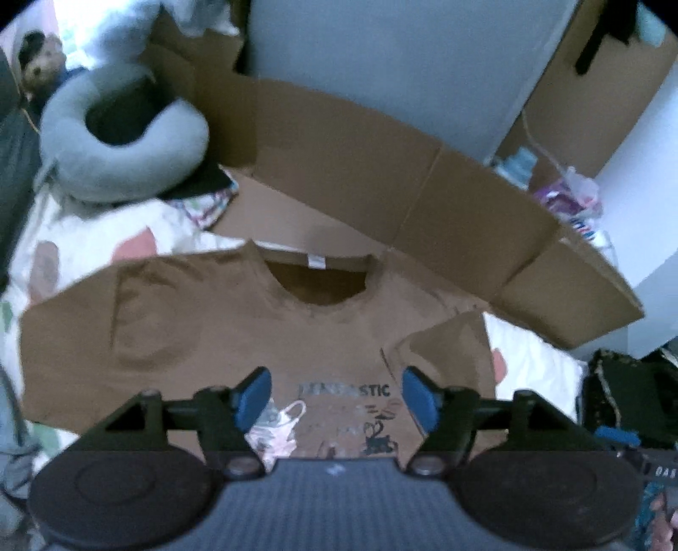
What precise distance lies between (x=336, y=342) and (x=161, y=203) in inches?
12.57

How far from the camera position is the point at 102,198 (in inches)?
12.97

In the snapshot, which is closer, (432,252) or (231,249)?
(231,249)

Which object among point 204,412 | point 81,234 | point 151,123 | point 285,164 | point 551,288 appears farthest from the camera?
point 285,164

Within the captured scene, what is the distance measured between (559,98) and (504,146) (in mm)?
226

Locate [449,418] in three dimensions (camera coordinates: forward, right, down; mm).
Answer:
(82, 32, 34)

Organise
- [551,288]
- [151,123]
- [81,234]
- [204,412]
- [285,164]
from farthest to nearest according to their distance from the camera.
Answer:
[285,164] > [551,288] > [151,123] > [81,234] > [204,412]

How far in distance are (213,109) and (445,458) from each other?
1.917 feet

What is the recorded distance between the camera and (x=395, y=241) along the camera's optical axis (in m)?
0.545

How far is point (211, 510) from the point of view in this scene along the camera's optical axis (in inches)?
1.73

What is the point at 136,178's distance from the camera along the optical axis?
1.121ft

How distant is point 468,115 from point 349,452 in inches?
19.08

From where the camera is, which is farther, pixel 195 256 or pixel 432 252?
pixel 432 252

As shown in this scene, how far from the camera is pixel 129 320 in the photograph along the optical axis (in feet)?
1.085

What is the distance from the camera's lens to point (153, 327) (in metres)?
0.342

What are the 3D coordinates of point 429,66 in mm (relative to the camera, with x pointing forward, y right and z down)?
(332, 129, -324)

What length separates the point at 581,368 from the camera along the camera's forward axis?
49.1 centimetres

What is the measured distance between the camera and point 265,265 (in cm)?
42.8

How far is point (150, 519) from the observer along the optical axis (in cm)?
3.8

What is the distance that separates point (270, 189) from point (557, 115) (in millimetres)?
644

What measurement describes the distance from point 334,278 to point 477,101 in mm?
342

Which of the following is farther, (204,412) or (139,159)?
(139,159)

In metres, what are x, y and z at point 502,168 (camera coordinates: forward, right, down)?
(0.454, 0.285, -0.229)
